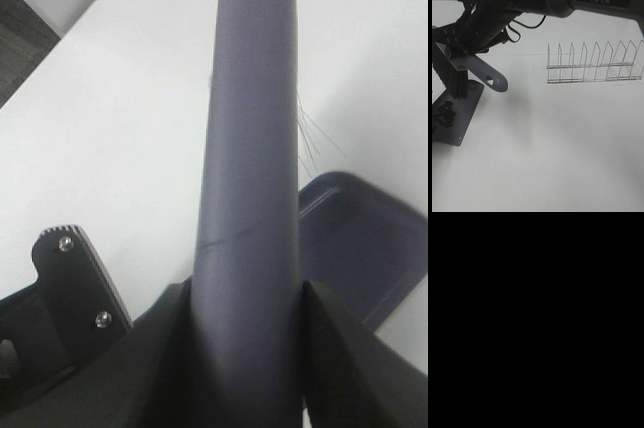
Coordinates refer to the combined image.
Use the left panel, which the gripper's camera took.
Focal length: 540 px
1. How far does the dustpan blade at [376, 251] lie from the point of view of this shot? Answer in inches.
13.0 in
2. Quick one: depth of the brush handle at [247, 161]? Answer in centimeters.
12.0 cm
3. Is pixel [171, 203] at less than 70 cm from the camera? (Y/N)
Y
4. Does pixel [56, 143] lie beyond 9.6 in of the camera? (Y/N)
Y
